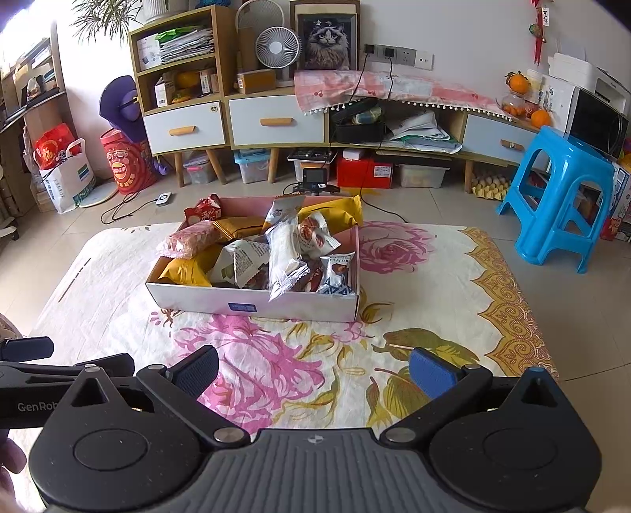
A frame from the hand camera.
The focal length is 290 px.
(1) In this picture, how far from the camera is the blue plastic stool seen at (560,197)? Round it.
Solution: 69 cm.
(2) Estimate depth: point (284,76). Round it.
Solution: 100 cm.
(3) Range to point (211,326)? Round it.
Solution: 33 cm.
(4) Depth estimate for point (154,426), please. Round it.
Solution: 5 cm.
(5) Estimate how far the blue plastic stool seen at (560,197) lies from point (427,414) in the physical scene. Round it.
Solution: 105 cm.
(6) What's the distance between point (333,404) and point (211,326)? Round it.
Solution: 17 cm.
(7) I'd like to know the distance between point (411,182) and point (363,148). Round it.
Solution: 26 cm.
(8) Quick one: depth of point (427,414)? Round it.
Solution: 6 cm.
